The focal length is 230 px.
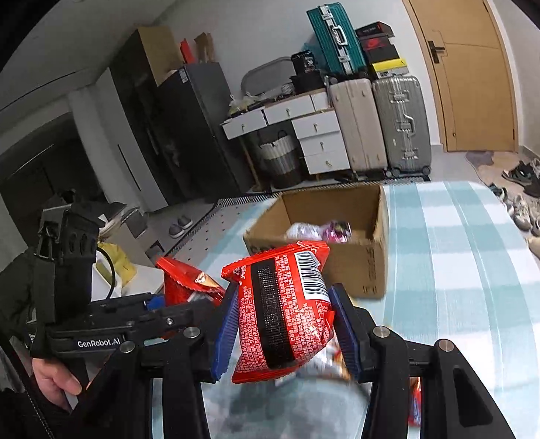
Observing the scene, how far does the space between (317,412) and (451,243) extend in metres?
0.331

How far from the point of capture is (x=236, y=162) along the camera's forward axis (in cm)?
214.7

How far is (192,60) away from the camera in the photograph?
1841 millimetres

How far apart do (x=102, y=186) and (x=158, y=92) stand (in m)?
1.692

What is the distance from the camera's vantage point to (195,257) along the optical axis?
156.2 cm

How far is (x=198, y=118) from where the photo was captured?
6.206ft

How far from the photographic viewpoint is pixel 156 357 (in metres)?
0.062

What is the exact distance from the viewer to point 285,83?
179.2cm

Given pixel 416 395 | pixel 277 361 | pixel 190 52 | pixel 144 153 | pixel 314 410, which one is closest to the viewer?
pixel 277 361

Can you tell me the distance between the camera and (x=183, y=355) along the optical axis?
64mm

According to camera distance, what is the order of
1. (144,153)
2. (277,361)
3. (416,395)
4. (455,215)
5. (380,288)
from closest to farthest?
(277,361)
(416,395)
(380,288)
(455,215)
(144,153)

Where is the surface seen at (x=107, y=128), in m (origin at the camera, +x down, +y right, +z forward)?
(-1.365, -2.396, 2.490)

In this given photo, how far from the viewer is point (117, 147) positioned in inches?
103.52

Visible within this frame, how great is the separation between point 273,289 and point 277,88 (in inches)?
83.54

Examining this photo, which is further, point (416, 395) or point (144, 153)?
point (144, 153)

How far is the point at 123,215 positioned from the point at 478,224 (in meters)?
1.998

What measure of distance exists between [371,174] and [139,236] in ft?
6.302

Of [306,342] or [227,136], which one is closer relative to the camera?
[306,342]

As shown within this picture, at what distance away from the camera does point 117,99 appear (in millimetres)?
2159

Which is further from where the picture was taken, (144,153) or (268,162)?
(144,153)

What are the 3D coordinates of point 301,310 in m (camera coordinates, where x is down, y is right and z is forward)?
(0.039, 0.013, 0.092)

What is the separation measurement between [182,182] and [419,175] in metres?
2.462

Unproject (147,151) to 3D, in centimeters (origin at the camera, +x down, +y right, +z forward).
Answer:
(-88.2, -156.3, 249.7)
